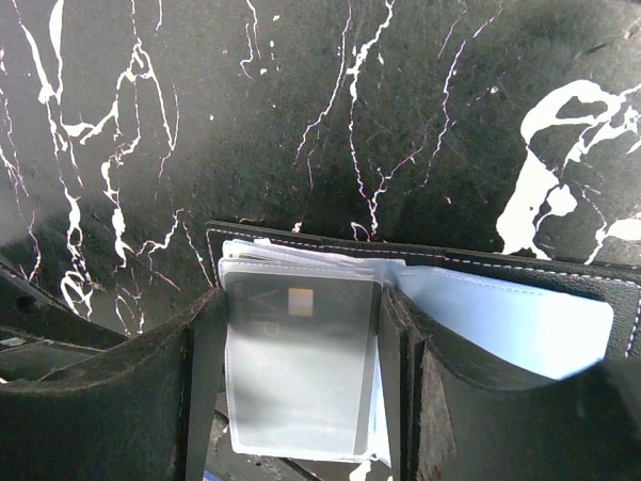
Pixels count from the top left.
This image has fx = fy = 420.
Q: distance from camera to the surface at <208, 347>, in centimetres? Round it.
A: About 11 centimetres from the camera.
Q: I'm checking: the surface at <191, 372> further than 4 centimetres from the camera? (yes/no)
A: yes
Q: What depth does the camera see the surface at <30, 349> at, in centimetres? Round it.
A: 14 centimetres, roughly.
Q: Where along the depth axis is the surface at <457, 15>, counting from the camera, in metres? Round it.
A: Approximately 0.11 metres.
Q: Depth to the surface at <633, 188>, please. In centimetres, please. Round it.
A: 11 centimetres, roughly.
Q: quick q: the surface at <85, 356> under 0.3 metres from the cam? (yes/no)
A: yes
